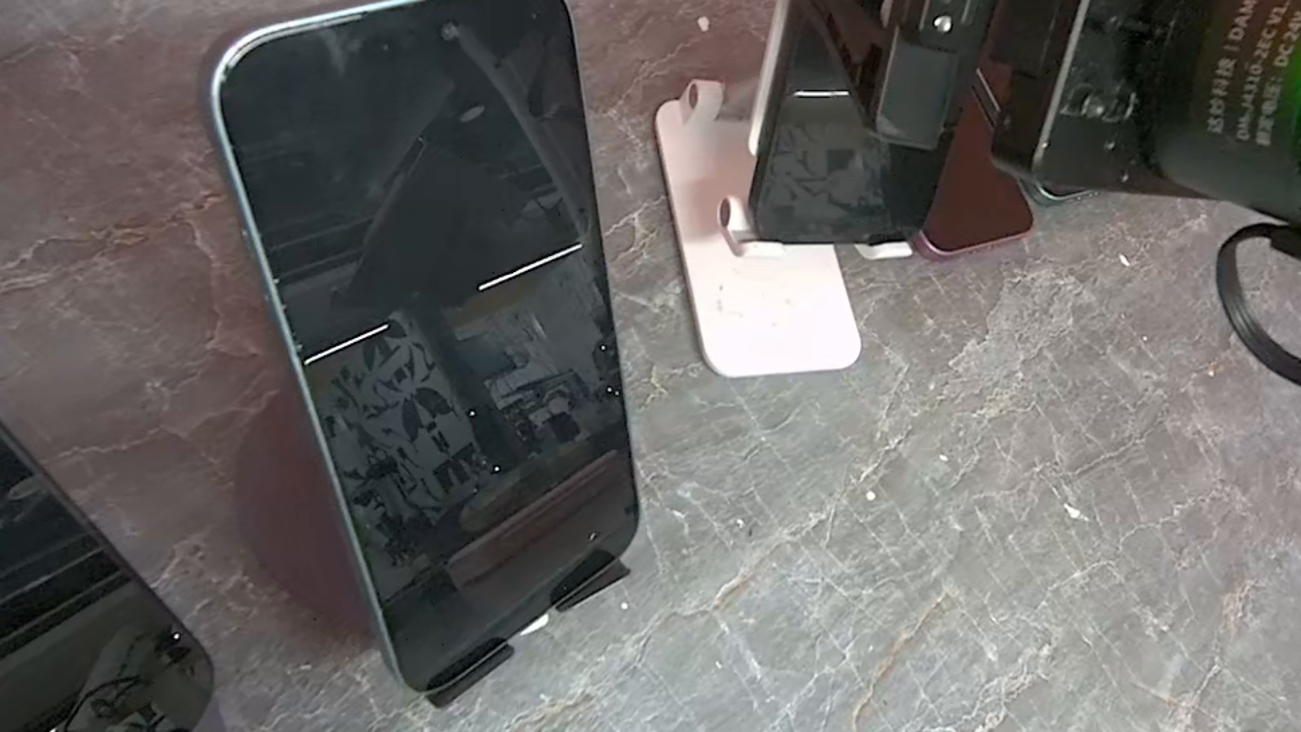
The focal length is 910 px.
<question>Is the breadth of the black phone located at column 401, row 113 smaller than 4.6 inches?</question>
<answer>yes</answer>
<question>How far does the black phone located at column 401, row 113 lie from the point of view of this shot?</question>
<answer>The camera is 16.7 centimeters from the black phone located at column 401, row 113.</answer>
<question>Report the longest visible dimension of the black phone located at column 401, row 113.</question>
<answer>Probably 14.4 centimeters.</answer>
